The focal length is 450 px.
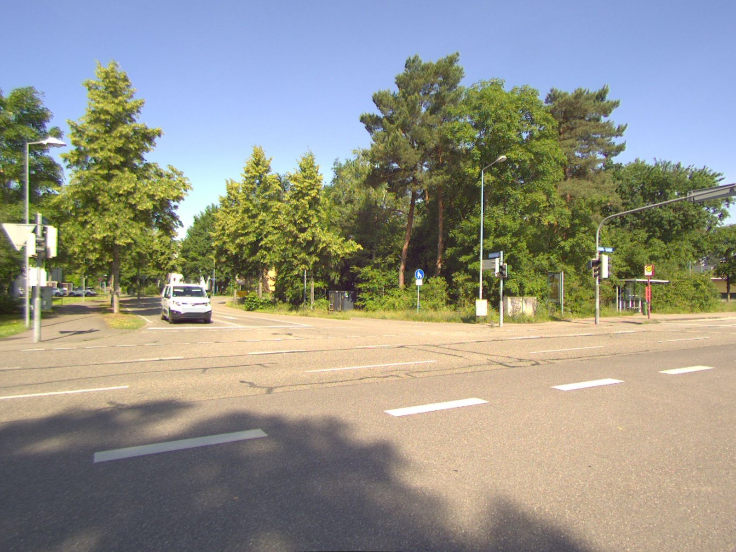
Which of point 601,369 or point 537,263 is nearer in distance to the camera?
point 601,369

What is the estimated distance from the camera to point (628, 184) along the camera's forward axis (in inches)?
1801

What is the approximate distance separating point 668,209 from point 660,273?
39.5 ft

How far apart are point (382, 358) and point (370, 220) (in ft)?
104

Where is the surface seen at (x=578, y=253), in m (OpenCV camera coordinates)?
(14.80, -1.52, 32.39)

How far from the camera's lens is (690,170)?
160ft

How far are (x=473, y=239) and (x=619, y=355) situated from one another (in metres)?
20.6

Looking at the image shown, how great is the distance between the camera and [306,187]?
30.7 meters

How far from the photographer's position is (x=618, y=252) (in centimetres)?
3847

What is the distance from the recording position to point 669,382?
277 inches

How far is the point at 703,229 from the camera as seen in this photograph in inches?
1944

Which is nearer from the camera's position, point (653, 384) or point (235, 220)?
point (653, 384)

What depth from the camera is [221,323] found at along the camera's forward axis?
1900 cm

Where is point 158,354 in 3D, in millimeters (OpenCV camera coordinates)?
(-4621, 1658, 9781)

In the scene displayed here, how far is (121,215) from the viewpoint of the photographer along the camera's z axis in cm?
2226

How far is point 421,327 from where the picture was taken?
18616 mm

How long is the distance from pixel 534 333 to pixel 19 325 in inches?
747

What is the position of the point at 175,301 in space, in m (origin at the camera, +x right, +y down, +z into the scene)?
(-8.47, 1.09, 19.68)

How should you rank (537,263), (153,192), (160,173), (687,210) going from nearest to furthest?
(153,192), (160,173), (537,263), (687,210)

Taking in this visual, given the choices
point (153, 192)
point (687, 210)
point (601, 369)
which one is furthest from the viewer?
point (687, 210)

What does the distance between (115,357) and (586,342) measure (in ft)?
38.3

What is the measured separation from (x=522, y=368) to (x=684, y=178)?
4644 centimetres

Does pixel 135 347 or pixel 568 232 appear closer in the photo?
pixel 135 347
